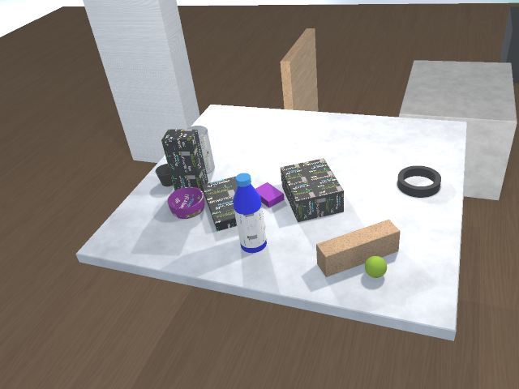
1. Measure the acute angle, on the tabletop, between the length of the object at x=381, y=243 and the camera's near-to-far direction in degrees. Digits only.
75
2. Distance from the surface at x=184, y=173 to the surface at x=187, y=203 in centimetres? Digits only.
7.6
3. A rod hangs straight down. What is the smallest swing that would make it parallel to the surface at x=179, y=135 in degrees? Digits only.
89
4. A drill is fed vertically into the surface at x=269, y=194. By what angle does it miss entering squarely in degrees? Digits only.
1
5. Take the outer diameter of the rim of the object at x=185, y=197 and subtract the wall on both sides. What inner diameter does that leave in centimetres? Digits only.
8.2
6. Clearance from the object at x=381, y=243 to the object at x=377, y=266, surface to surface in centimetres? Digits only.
1.4
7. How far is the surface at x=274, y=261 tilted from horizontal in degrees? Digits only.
0
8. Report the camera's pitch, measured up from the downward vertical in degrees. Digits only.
53
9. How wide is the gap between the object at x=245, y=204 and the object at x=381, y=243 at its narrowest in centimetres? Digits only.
12.5
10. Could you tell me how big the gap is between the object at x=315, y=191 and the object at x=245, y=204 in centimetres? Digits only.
8.9
